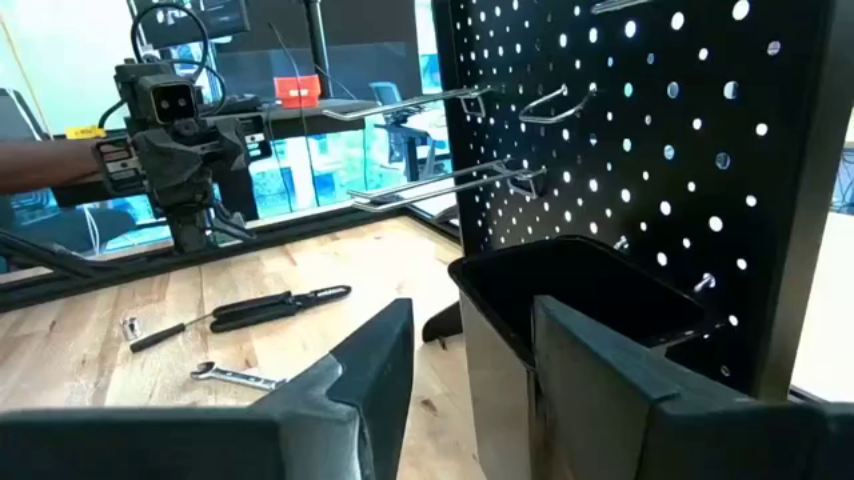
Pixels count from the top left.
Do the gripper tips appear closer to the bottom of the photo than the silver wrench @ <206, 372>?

No.

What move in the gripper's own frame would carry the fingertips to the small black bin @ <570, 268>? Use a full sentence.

The gripper should go 6.3 centimetres right, 4.1 centimetres down and 12.0 centimetres forward.

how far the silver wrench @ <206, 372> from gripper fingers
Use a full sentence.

The gap from the gripper tips to the silver wrench @ <206, 372> is around 39.9 centimetres.

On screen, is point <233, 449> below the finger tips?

Yes.

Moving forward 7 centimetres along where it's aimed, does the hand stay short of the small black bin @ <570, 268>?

yes

